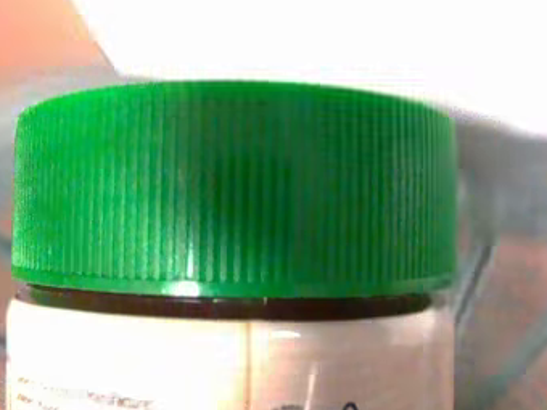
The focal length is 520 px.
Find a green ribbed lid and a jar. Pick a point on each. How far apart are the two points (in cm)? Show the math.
Green ribbed lid: pixel (208, 188), depth ≈ 6.2 cm
Jar: pixel (229, 319), depth ≈ 6.2 cm
Difference in the image plane ≈ 1.6 cm
Depth difference = 6.2 − 6.2 = 0.0 cm
Total distance = √(difference in the image plane² + depth difference²) = √(1.6² + 0.0²) = 1.6 cm
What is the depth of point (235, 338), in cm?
6.1
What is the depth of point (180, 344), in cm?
6.2
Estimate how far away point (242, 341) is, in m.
0.061
